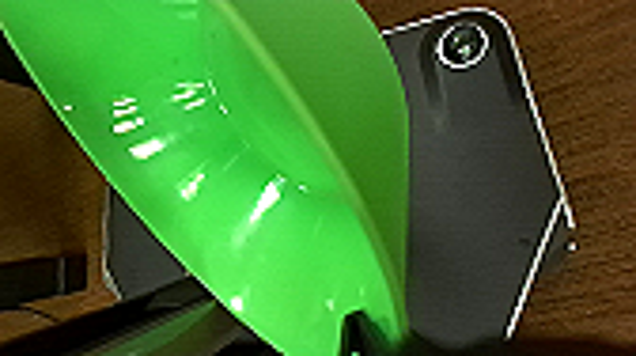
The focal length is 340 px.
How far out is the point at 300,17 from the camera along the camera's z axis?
0.095 meters

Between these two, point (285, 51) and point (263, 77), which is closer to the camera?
point (285, 51)

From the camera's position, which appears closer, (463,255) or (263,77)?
(263,77)

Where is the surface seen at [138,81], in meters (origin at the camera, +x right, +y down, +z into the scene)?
(-0.096, -0.052, 0.184)

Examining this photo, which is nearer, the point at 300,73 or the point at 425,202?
the point at 300,73

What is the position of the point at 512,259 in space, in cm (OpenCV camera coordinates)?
(20.2, 8.5, 35.3)

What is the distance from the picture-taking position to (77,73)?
0.172 metres

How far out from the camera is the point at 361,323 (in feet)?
0.366

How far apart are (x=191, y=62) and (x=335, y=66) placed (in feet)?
0.391

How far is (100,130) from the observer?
0.187 meters

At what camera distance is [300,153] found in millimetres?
176

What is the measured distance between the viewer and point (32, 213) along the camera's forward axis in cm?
83.7

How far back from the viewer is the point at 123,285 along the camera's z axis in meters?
0.558

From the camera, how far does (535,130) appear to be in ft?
1.211

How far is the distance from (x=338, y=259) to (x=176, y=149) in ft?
0.371

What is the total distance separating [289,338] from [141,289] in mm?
459

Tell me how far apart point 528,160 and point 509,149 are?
0.86 inches
